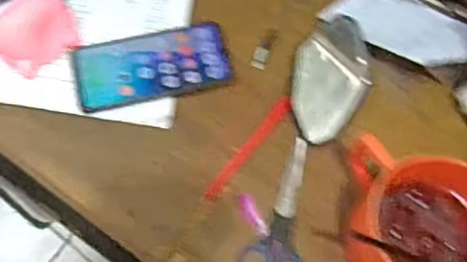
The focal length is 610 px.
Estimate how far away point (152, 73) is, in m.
0.67
